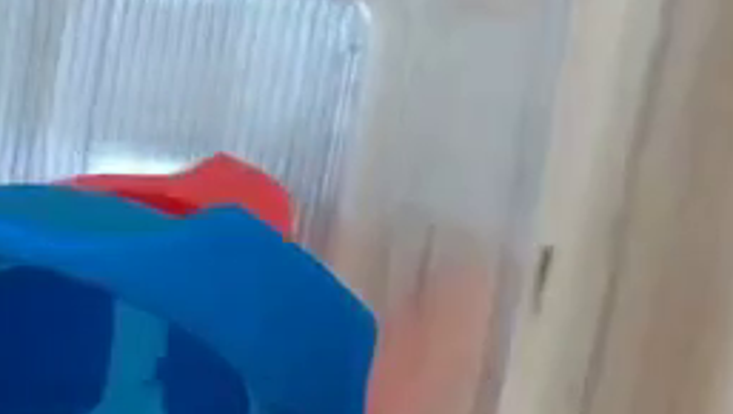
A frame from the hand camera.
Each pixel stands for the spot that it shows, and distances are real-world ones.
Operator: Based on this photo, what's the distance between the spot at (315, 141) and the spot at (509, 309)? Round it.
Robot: 0.06 m
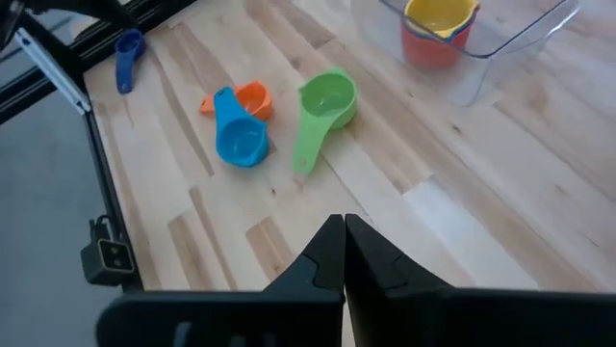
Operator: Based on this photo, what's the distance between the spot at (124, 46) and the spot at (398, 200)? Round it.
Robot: 0.58 m
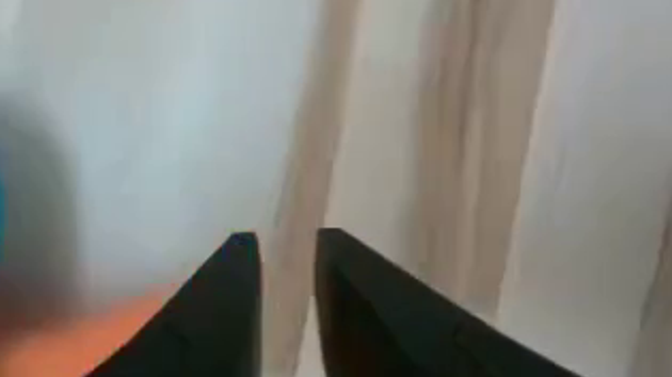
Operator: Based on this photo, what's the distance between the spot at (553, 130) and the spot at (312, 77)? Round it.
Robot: 0.06 m
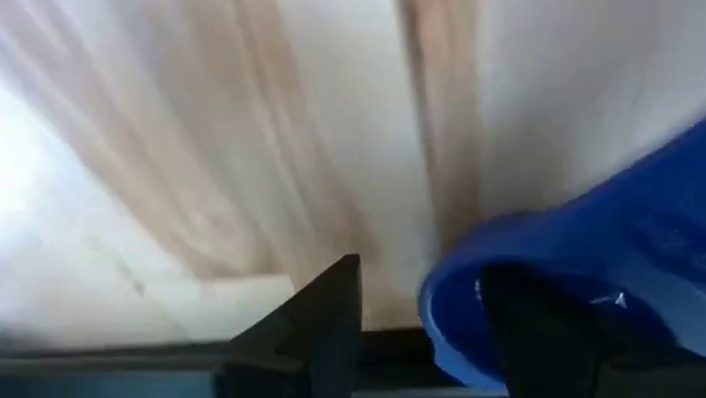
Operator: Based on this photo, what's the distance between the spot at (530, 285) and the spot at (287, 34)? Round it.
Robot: 0.07 m
